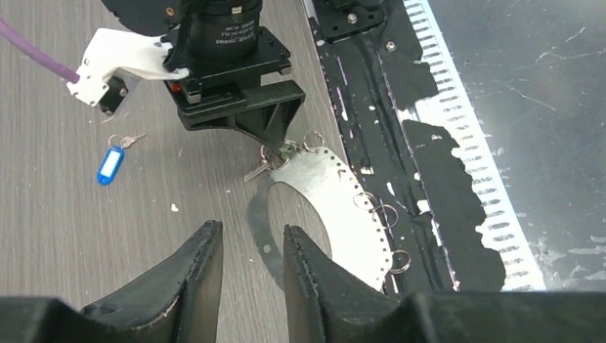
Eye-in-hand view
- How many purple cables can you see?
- Just one
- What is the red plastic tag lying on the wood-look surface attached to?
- The tag is blue, not red, and it's attached to a small ring with a key.
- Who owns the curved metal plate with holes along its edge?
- I can't tell from the photo
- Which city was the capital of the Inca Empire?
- Cusco
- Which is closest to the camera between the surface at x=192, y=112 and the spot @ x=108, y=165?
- the surface at x=192, y=112
